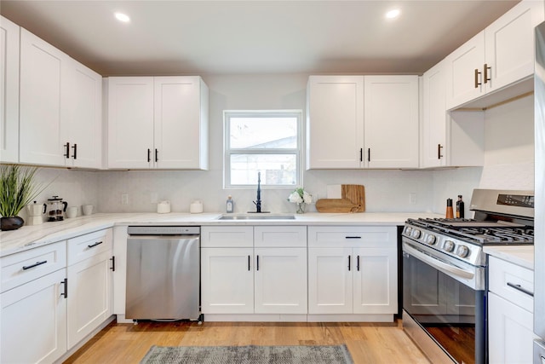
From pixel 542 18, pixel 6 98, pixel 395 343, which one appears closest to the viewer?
pixel 542 18

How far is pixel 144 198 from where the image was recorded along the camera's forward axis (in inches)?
117

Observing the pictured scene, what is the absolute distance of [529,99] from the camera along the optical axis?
1.80 m

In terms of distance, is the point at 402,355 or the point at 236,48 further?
the point at 236,48

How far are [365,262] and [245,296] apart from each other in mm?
1091

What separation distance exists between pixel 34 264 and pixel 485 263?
8.23 feet

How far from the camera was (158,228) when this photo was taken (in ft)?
7.49

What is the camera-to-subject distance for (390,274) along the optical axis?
229 cm

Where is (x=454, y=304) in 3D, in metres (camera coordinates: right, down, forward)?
(1.08, 0.73, 1.57)

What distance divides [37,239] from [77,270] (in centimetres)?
42

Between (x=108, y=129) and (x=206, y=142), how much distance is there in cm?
96

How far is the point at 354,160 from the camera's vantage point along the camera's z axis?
2.63 metres

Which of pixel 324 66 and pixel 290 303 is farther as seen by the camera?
pixel 324 66

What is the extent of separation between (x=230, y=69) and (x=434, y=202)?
267 cm

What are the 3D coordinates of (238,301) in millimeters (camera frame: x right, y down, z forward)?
(-294, 1044, 2301)

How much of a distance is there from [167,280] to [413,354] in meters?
2.00

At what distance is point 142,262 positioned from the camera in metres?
2.27

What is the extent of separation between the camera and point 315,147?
263cm

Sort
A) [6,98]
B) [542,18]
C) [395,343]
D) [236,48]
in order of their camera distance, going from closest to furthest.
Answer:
[542,18]
[6,98]
[395,343]
[236,48]

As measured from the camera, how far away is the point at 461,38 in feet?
7.48

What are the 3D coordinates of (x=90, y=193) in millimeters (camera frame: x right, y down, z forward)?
(-2008, 132, 2902)

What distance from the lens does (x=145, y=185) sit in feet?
9.80

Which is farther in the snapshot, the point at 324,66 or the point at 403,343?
the point at 324,66
